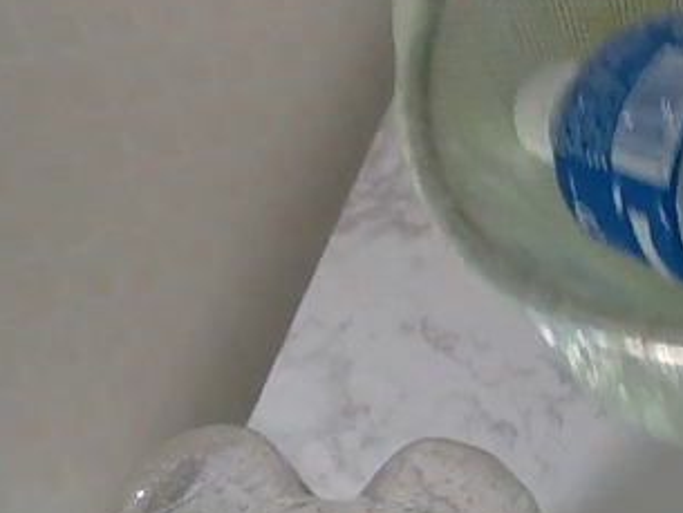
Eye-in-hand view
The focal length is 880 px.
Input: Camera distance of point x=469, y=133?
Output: 26.3 centimeters.
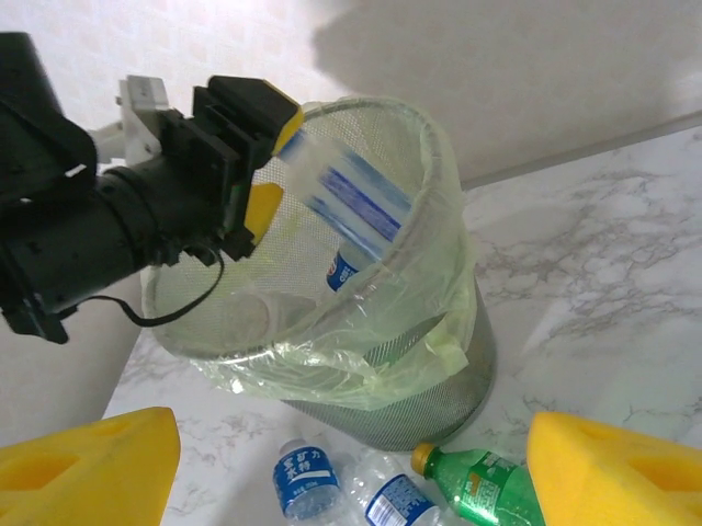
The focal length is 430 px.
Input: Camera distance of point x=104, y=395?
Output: 82.1 centimeters.
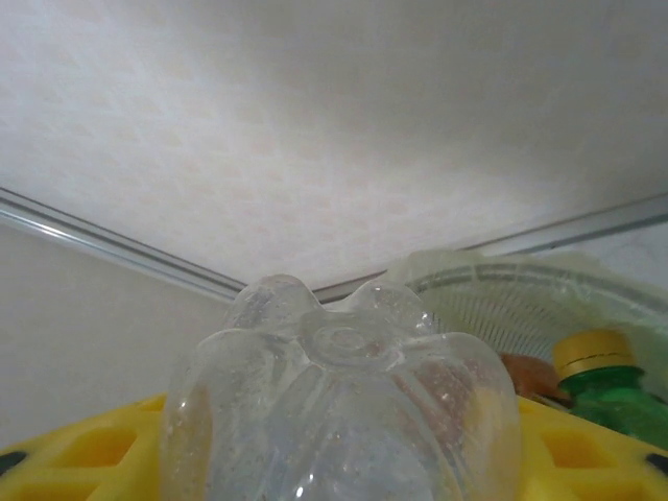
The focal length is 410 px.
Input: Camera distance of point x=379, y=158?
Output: 41.0 centimeters.
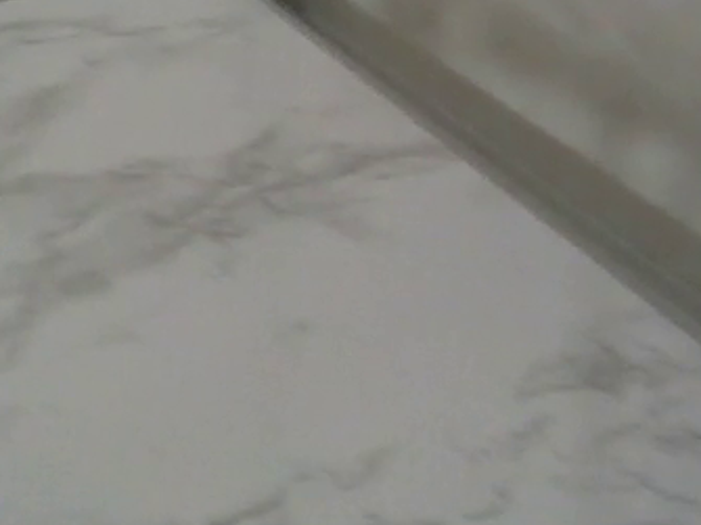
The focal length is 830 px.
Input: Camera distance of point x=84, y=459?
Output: 21.1 centimeters.
